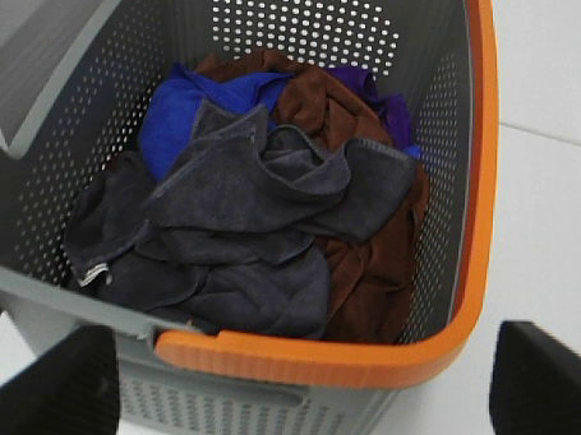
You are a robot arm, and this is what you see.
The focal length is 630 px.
Would the part of the blue cloth at (185, 111) survive a crop that discards the right half of the image?
Answer:
Yes.
If you covered the left half of this photo with your hand, would most of the blue cloth at (185, 111) still be visible?
Answer:
No.
